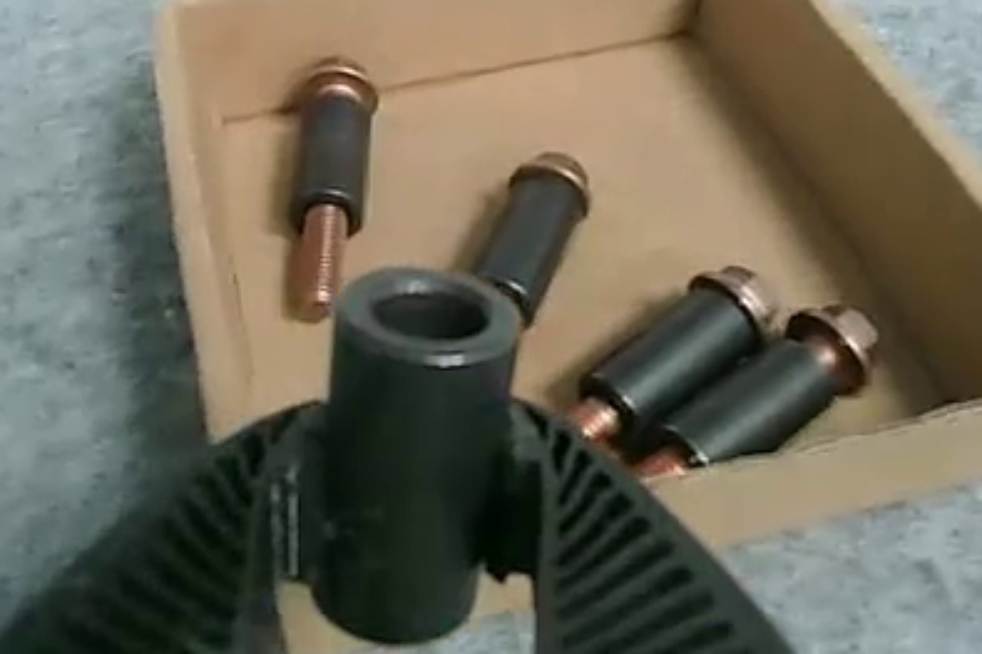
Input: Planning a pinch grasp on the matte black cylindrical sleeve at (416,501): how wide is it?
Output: I'd say 1.8 cm.
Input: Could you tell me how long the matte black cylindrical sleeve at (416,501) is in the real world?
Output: close to 3.9 cm
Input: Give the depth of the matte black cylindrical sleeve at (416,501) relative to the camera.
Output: 11.2 cm from the camera.
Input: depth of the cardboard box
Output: Roughly 31.3 cm from the viewpoint.
